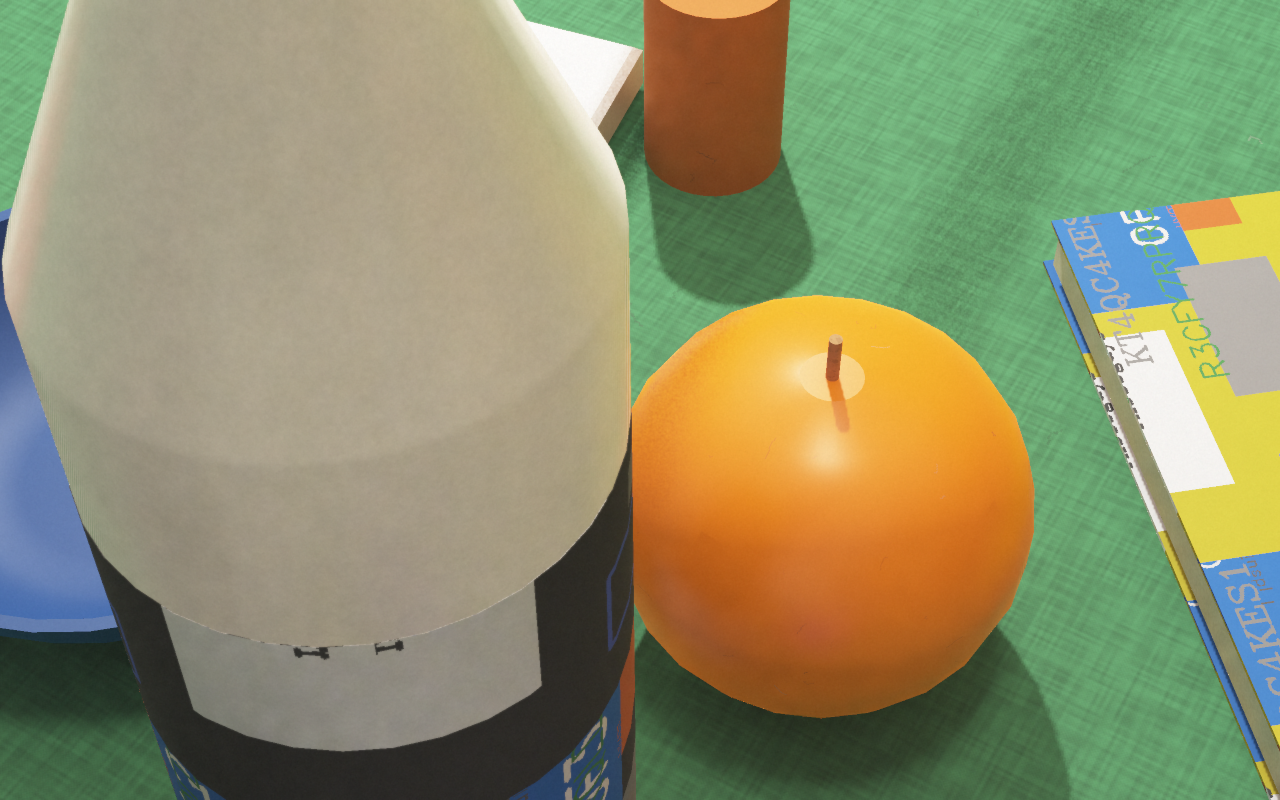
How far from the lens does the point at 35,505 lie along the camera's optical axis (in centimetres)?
45.5

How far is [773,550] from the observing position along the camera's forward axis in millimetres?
372

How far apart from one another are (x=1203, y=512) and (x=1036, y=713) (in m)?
0.057

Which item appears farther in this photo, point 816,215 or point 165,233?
point 816,215

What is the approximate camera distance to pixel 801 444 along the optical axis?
374mm

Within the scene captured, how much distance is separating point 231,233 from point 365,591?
0.052 meters

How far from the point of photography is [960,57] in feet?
1.830

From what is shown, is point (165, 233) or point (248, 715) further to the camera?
point (248, 715)

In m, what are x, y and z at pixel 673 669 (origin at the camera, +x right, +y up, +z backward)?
(0.007, -0.056, -0.432)

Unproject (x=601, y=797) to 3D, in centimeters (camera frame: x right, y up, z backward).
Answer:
(-0.6, -6.2, -32.2)

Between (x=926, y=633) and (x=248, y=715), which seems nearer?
(x=248, y=715)

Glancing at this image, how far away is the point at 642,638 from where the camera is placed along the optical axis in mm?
437

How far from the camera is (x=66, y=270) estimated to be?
0.754 feet

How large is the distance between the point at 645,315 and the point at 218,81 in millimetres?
291

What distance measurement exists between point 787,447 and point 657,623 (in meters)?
0.047

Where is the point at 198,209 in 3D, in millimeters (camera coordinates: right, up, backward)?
(-46, 20, -217)

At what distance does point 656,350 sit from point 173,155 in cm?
28.0

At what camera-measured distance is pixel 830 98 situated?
1.796ft

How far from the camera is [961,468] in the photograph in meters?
0.378

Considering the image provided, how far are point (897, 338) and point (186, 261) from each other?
196 mm

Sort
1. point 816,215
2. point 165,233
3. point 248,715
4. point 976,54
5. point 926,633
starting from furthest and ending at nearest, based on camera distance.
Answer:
point 976,54, point 816,215, point 926,633, point 248,715, point 165,233

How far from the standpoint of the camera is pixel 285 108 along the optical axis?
0.211 metres

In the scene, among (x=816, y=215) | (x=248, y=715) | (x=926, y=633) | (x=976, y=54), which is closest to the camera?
(x=248, y=715)
